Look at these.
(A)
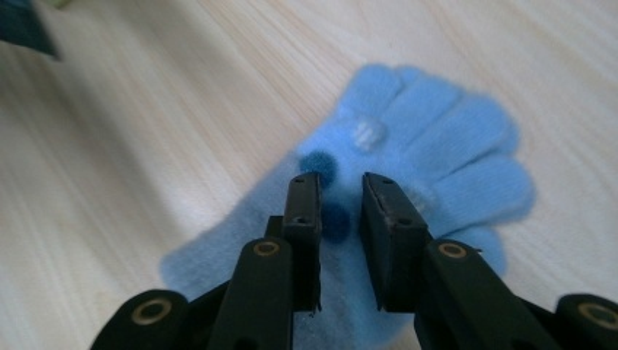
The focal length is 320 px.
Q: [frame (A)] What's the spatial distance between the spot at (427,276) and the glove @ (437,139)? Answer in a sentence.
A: In the real scene, the spot at (427,276) and the glove @ (437,139) are separated by 4.8 cm, point to point.
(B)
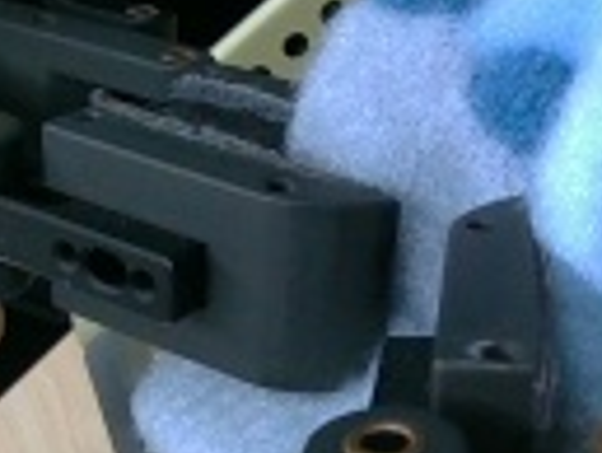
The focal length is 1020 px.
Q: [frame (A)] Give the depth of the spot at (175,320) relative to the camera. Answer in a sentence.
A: The spot at (175,320) has a depth from the camera of 5.2 cm.
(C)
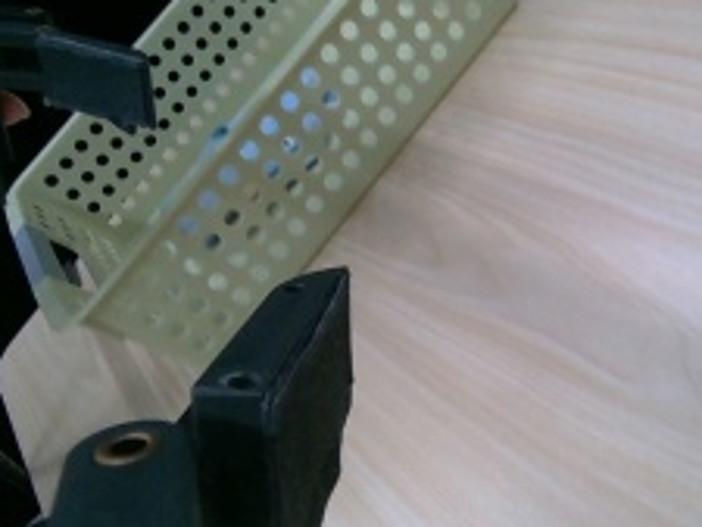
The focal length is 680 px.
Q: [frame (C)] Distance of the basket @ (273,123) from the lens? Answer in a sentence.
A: Looking through the camera, the basket @ (273,123) is about 33.3 cm away.
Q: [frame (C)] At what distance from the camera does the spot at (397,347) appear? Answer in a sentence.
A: The distance between the lens and the spot at (397,347) is 30.3 cm.
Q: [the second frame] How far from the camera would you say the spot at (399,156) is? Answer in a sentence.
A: Relative to the camera, the spot at (399,156) sits at a depth of 12.0 cm.
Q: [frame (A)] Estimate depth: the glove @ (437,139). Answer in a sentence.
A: Looking through the camera, the glove @ (437,139) is about 9.7 cm away.
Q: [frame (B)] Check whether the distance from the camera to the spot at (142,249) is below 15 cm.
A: yes
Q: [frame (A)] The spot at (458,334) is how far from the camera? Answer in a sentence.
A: The distance from the camera to the spot at (458,334) is 5.0 cm.
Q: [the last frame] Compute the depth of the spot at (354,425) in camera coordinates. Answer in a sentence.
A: From where the picture was taken, the spot at (354,425) is about 29.6 cm away.
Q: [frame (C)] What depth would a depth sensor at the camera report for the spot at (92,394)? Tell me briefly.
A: The spot at (92,394) sits 45.4 cm from the camera.
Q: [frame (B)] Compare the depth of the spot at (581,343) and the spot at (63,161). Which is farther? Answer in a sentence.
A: Between the spot at (581,343) and the spot at (63,161), the one lying at greater depth is the spot at (63,161).
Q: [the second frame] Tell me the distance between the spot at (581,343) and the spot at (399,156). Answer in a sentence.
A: The 3D distance between the spot at (581,343) and the spot at (399,156) comes to 4.6 cm.
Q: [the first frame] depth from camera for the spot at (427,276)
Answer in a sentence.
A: The estimated depth of the spot at (427,276) from the camera is 6.3 cm.
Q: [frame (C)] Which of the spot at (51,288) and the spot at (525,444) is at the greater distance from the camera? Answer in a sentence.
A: Of the spot at (51,288) and the spot at (525,444), the camera is farther from the spot at (51,288).
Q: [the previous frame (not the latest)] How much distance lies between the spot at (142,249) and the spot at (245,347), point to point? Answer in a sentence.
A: distance from the spot at (142,249) to the spot at (245,347) is roughly 1.5 cm
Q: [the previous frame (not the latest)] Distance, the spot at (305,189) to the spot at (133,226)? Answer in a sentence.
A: Measured point to point, the spot at (305,189) and the spot at (133,226) are 2.0 cm apart.
